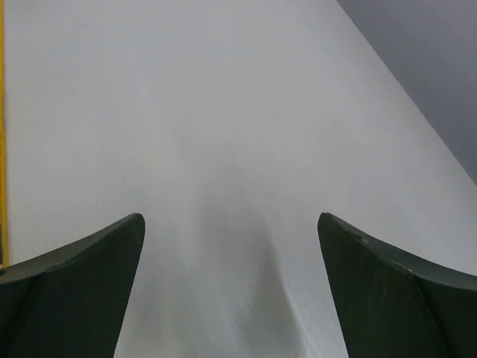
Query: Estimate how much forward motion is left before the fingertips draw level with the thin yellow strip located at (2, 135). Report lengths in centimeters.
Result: 8.5 cm
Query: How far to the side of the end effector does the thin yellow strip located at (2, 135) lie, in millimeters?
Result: 172 mm left
